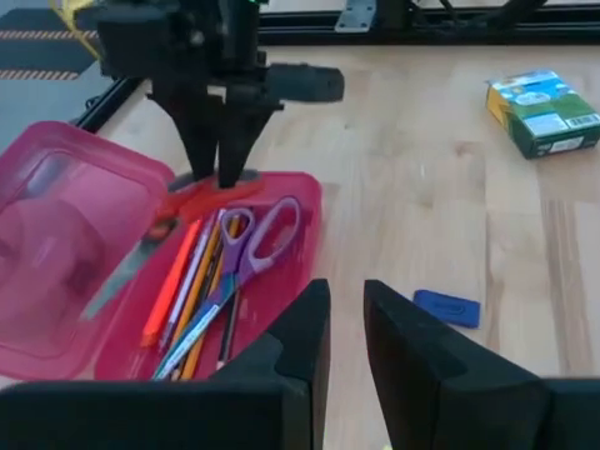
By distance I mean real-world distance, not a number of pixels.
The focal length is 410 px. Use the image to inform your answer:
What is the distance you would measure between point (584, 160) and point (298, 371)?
1.422ft

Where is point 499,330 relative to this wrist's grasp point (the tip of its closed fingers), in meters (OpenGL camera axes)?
(0.134, -0.058, -0.183)

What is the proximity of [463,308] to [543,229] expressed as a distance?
0.370ft

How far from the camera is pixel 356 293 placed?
331 mm

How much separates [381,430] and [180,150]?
37.8 cm

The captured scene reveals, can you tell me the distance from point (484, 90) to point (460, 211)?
199mm

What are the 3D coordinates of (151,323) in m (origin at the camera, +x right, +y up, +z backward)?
(-0.118, -0.079, -0.326)

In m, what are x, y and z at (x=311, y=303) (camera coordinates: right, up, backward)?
(0.003, -0.017, -0.090)

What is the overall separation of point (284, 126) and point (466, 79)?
23.4 cm

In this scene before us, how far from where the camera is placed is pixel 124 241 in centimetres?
37.6

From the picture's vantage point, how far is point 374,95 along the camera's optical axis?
19.84 inches

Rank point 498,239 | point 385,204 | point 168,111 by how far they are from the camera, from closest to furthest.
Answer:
point 168,111
point 498,239
point 385,204

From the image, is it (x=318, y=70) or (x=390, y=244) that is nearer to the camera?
(x=318, y=70)

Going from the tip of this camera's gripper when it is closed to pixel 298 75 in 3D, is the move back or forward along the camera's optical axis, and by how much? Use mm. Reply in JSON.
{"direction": "forward", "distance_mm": 132}

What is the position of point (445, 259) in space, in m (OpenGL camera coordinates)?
(0.123, -0.029, -0.338)

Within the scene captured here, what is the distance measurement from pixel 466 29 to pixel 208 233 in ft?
1.450

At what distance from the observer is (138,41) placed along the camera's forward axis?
224 millimetres

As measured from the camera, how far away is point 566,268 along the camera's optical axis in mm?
315

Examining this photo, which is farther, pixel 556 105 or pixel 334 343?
pixel 556 105

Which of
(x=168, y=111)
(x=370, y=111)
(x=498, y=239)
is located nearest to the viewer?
(x=168, y=111)

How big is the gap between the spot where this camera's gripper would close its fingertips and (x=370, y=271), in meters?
0.238

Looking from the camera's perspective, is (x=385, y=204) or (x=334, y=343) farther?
(x=385, y=204)

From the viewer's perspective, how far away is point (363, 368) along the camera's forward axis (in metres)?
0.291

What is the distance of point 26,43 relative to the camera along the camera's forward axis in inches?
114.65

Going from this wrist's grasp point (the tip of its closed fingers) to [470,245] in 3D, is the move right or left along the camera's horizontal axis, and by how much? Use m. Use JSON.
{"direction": "right", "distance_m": 0.133}

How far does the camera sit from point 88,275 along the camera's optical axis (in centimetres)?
36.7

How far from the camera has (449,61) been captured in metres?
0.528
